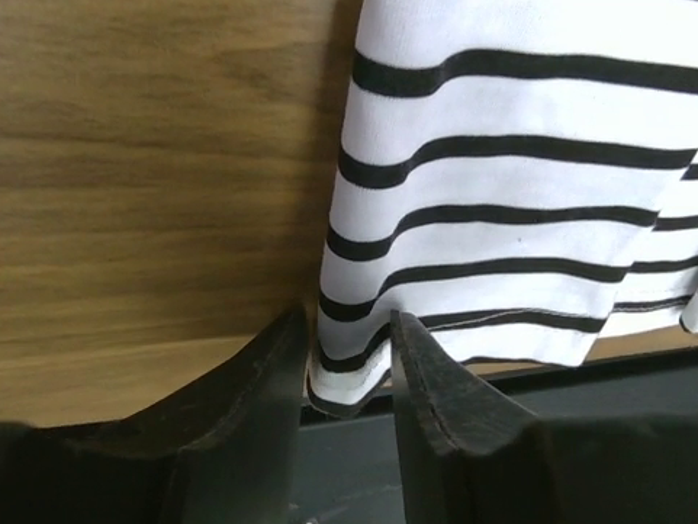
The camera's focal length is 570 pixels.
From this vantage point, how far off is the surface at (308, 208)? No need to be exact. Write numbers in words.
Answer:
twelve centimetres
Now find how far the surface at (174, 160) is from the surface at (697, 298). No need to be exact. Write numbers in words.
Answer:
seventeen centimetres
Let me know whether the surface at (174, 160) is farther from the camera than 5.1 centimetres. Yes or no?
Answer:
yes
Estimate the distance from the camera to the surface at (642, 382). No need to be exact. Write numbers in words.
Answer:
twenty-five centimetres
